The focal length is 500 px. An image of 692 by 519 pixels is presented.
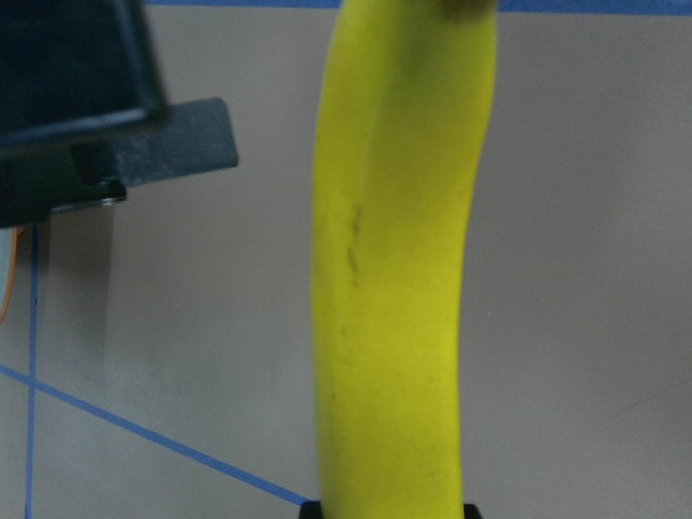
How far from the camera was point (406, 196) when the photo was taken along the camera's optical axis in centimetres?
11.8

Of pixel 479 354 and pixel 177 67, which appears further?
pixel 177 67

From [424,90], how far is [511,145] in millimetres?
231

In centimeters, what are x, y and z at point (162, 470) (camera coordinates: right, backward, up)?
(-17.6, -47.7, -20.4)

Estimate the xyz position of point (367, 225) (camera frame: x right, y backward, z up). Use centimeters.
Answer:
(0.5, -12.0, 0.8)

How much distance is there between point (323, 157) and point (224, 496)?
1.367ft

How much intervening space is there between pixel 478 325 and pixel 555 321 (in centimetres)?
4.9

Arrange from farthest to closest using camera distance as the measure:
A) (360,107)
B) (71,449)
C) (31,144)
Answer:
(71,449) > (360,107) > (31,144)

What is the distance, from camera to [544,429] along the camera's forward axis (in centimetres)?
33.4

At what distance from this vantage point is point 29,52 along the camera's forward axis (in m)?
0.090

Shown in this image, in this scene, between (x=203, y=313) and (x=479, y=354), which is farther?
(x=203, y=313)

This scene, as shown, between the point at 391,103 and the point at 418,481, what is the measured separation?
9.3 centimetres

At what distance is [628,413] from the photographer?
313 millimetres

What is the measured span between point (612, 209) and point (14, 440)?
64.5cm

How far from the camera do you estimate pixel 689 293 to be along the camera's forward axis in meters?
0.293

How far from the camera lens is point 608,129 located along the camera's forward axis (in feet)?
0.982

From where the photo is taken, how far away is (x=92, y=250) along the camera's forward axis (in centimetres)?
48.2

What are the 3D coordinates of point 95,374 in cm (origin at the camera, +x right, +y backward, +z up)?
(-25.1, -50.0, -11.7)

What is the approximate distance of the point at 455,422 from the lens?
13.3 centimetres

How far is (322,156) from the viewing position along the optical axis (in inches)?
5.00

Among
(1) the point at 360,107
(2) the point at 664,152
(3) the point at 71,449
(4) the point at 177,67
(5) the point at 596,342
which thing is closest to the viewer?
(1) the point at 360,107

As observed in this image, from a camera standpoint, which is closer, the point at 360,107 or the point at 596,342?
the point at 360,107

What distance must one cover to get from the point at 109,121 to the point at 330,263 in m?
0.058
